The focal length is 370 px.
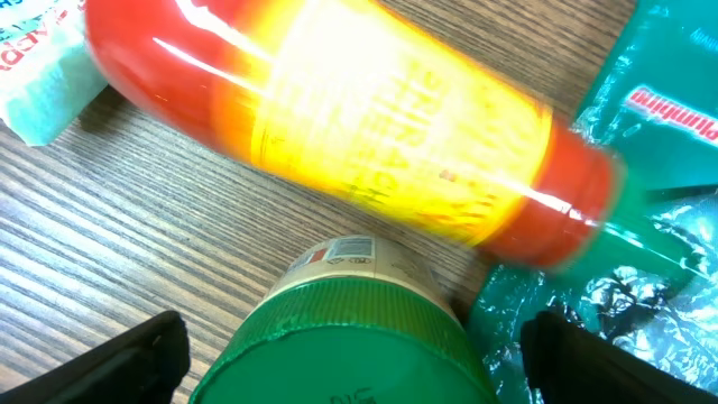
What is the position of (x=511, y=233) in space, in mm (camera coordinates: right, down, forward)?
(42, 9, 101)

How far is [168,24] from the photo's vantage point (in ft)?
0.291

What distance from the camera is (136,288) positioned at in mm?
154

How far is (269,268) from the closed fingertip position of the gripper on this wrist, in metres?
0.067

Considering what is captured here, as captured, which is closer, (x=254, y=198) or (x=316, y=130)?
(x=316, y=130)

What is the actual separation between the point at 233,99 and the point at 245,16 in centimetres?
2.0

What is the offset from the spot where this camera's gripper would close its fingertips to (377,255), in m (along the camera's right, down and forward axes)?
(0.007, -0.017, 0.020)

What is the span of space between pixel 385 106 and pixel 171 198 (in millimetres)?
106

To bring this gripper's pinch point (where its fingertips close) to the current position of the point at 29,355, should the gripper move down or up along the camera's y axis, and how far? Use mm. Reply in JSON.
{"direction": "down", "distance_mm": 33}

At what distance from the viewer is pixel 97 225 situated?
0.153 m

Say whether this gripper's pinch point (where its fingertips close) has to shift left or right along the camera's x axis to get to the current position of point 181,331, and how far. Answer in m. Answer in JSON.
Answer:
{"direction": "left", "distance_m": 0.046}

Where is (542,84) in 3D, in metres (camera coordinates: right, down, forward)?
(0.070, -0.046, 0.140)

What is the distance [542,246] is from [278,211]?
0.318ft

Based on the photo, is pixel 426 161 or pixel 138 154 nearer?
pixel 426 161

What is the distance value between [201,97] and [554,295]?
0.131 metres

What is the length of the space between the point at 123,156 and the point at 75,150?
0.069 feet

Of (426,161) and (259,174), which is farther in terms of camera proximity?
(259,174)

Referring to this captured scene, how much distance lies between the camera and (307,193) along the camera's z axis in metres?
0.148

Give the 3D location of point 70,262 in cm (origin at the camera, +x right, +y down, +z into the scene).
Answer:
(-12.4, 2.5, 15.5)

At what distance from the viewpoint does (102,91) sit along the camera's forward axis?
0.148 meters

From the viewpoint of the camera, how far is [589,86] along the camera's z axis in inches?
5.39

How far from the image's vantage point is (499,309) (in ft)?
0.447

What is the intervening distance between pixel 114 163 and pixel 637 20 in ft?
0.685

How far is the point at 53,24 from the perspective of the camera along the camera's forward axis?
0.117 m

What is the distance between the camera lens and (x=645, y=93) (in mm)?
128
